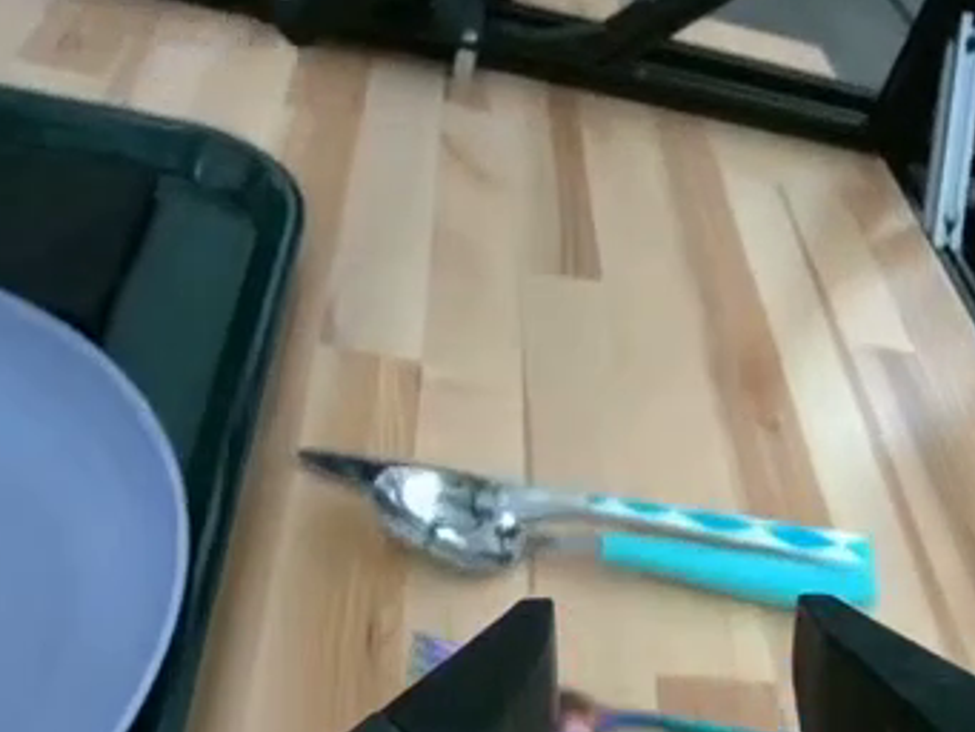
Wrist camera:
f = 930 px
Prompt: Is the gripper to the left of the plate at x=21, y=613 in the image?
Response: No

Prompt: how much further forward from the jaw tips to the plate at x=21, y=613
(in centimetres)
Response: 13.7

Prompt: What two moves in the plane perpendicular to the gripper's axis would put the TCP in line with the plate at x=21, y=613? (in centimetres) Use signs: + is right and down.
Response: -17.6, 7.0

